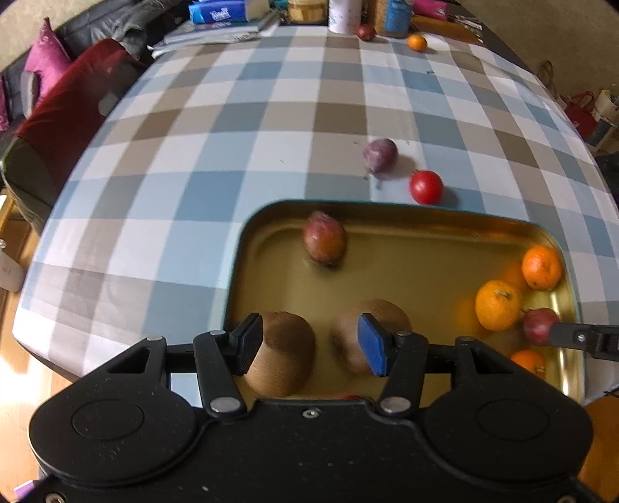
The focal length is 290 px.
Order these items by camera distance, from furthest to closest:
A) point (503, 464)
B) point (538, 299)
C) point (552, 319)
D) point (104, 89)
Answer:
point (104, 89) → point (538, 299) → point (552, 319) → point (503, 464)

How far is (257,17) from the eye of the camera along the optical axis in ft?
1.59

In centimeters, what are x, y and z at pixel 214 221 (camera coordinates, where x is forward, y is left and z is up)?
(26.2, 9.3, 2.9)

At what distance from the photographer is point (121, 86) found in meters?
0.45

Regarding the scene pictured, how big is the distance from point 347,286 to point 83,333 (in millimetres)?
261

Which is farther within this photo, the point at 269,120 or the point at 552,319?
the point at 269,120

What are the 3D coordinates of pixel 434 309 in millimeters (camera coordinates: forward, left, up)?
(221, -101, -47)

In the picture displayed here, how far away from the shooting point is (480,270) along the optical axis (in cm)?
23.5

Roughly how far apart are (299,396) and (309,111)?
0.32 meters

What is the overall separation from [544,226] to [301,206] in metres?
0.28

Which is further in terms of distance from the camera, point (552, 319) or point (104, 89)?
point (104, 89)

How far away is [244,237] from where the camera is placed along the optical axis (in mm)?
222

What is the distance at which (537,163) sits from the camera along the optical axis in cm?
30.5

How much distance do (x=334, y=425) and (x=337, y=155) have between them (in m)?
0.28

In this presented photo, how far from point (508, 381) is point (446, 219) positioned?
7.76 inches

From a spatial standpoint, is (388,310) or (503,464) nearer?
(503,464)

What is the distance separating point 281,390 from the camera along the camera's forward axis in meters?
0.17

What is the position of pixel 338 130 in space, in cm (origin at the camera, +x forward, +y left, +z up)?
(31.6, -3.1, 14.2)

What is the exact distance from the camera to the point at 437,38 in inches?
17.47

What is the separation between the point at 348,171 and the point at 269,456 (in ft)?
0.90

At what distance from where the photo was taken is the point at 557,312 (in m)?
0.21

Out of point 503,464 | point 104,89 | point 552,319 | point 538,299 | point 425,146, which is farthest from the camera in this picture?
point 104,89

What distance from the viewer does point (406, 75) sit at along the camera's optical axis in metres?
0.38
